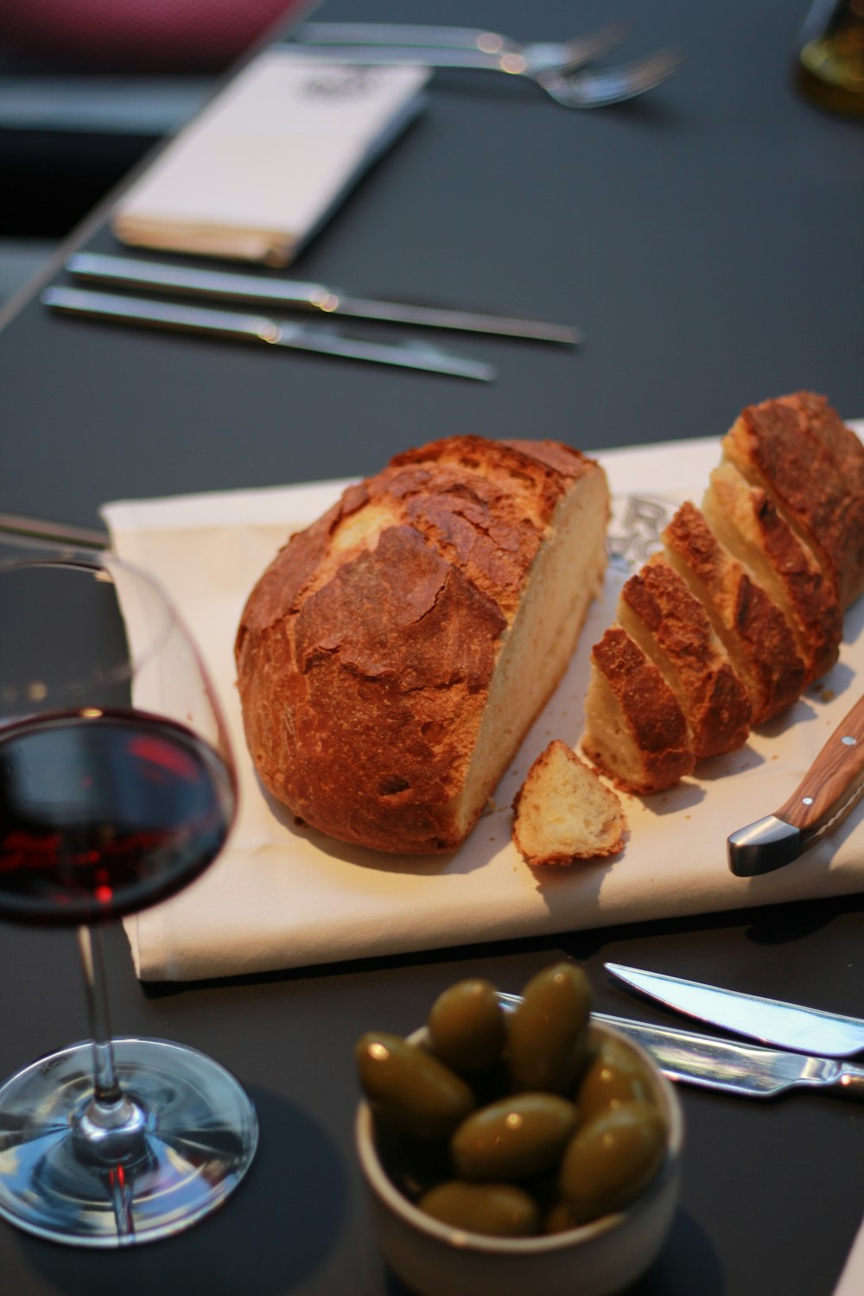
1. What's the real length of the silver knife at (303, 295), longest dimension in centimeters? A rough figure will do.
22
